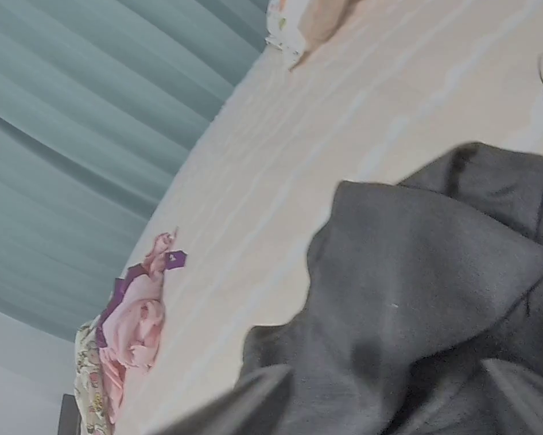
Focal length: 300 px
lens-to-point at (242, 328) distance:
24.3 centimeters
direct distance the point at (430, 216)–the point at (150, 61):
157.7 centimeters
camera-to-point at (225, 303) distance:
29.0 centimeters
the point at (540, 9) distance from viewpoint:
11.3 centimeters
nearer to lens (the point at (430, 216) / the point at (150, 61)):
The point at (430, 216)
distance the point at (242, 328) to the point at (540, 9):
32.5 centimeters
